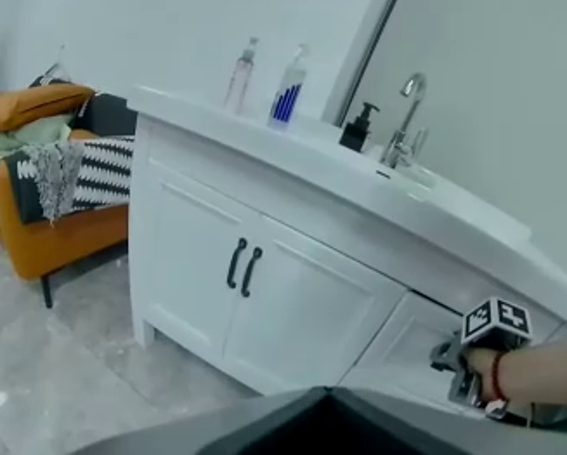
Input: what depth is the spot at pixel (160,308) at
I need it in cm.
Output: ~70.6 cm
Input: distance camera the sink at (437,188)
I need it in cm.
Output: ~68.5 cm
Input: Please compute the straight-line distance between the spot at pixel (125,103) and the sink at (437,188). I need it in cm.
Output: ~139.9 cm
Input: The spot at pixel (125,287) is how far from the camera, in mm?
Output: ~1039 mm
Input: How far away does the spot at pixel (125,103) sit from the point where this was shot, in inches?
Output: ~46.1 in
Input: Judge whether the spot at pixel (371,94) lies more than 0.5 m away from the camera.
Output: Yes
